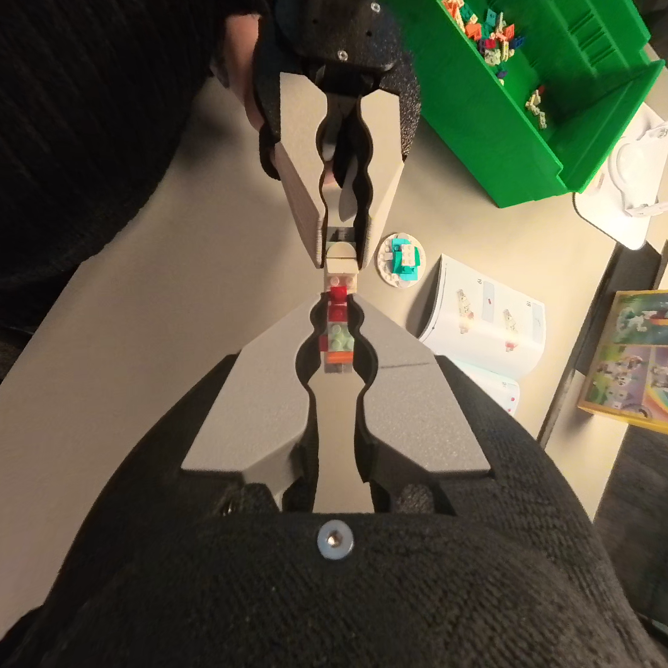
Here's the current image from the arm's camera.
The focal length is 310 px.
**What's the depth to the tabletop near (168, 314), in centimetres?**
29.7 cm

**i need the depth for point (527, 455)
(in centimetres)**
6.7 cm

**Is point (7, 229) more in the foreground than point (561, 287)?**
Yes

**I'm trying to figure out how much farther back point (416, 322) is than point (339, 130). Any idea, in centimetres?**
18.5 cm

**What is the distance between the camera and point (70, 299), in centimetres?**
27.2 cm

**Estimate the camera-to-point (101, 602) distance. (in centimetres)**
4.7 cm

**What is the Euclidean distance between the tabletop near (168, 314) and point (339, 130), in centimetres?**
22.0 cm

